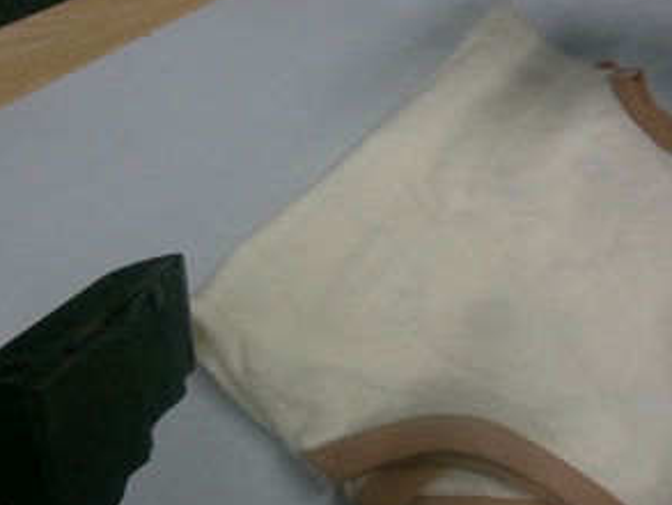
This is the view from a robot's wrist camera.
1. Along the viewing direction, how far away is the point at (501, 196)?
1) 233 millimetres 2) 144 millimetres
1
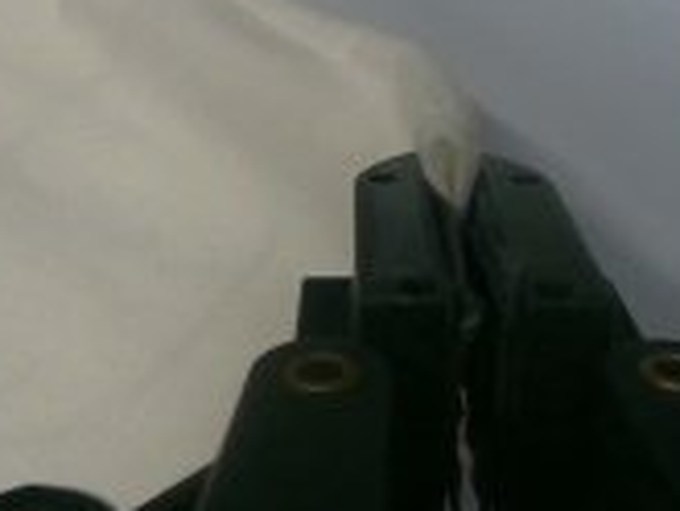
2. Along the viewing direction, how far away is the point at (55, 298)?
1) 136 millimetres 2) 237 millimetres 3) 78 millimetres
1
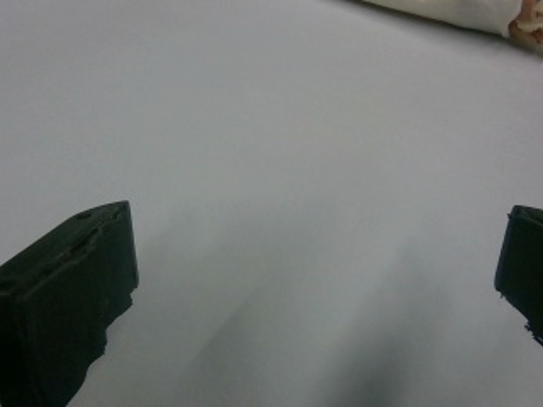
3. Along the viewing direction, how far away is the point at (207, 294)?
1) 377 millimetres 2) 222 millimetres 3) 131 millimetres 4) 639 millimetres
3
